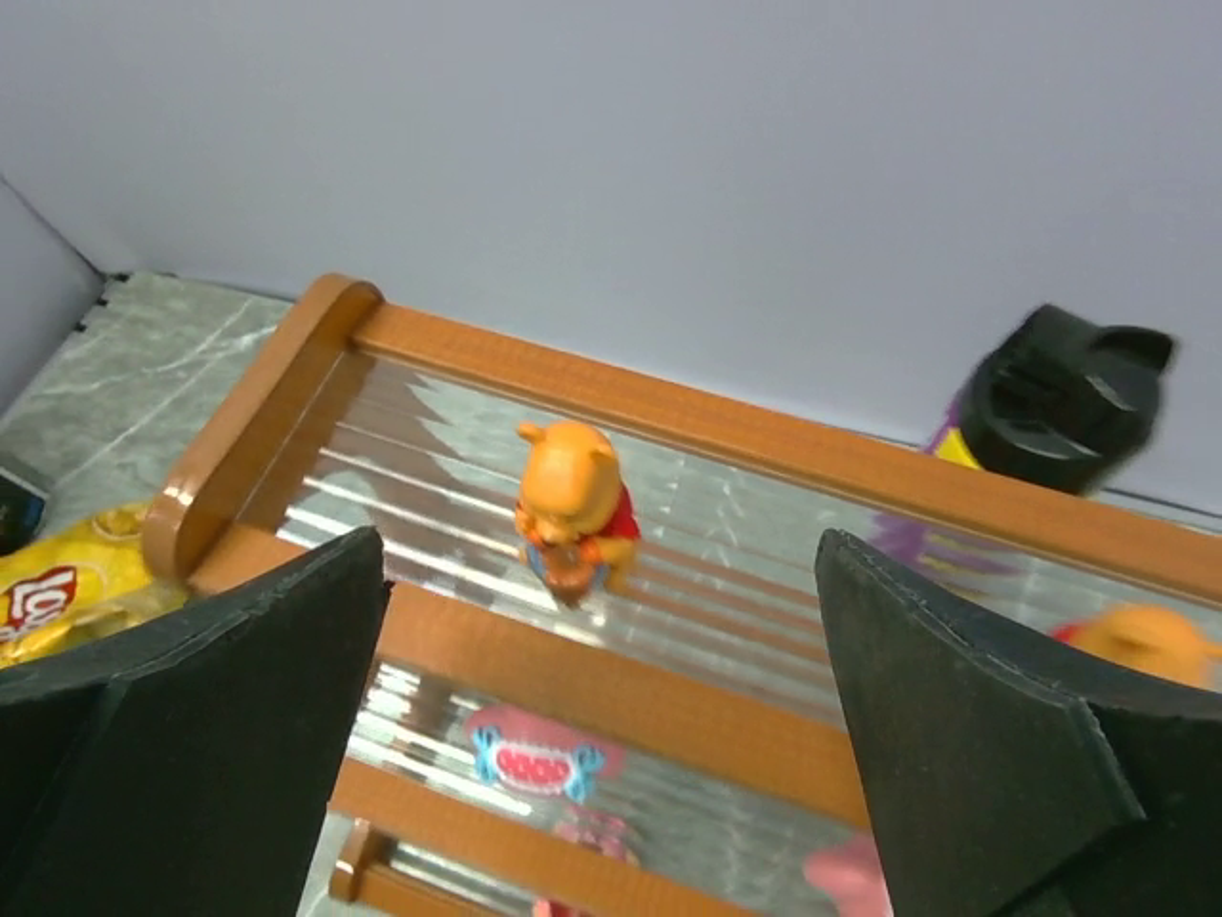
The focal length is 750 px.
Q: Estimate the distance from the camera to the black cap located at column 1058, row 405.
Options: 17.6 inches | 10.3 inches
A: 10.3 inches
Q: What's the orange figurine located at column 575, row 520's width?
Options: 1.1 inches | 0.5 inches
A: 1.1 inches
